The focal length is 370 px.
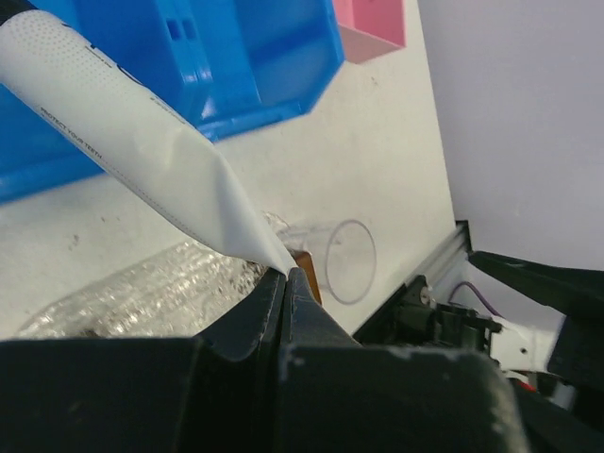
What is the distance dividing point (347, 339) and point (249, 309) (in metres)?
0.029

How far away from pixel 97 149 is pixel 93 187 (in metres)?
0.196

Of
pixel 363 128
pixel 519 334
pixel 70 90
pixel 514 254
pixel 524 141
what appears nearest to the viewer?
pixel 70 90

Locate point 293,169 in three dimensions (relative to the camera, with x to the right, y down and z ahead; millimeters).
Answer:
(-7, -71, 433)

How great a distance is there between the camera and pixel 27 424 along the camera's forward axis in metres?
0.029

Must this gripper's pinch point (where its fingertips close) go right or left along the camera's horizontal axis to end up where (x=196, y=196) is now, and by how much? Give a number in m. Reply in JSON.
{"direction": "left", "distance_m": 0.030}

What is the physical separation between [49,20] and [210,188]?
6.7 centimetres

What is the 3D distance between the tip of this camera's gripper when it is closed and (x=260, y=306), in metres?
0.051

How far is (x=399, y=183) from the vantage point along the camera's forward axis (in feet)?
1.957

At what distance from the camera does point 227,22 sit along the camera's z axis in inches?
14.16

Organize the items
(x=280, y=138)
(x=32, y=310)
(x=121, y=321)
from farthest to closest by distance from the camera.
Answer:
(x=280, y=138) > (x=121, y=321) > (x=32, y=310)

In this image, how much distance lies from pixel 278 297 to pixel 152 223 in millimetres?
245

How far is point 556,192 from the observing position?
2.086 ft

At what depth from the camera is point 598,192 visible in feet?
1.956

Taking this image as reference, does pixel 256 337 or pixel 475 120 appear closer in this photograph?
pixel 256 337

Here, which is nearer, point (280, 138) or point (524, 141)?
point (280, 138)

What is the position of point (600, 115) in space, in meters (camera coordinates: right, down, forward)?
(0.454, -0.174, 0.554)

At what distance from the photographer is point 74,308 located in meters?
0.277

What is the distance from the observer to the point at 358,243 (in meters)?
0.396

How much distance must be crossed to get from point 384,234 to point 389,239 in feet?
0.055

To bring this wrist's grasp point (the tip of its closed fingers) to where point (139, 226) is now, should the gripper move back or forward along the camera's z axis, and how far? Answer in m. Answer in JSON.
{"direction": "forward", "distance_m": 0.161}

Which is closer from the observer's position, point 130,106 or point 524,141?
point 130,106

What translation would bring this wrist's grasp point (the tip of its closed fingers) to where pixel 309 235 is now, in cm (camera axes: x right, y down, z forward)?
(1.6, -1.1, 29.8)

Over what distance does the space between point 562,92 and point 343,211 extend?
0.407 metres

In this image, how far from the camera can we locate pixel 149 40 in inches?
8.68

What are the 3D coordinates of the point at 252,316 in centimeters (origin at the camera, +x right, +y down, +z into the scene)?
(-1.2, 2.1, 9.1)

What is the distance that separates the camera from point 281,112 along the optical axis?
34.3 cm
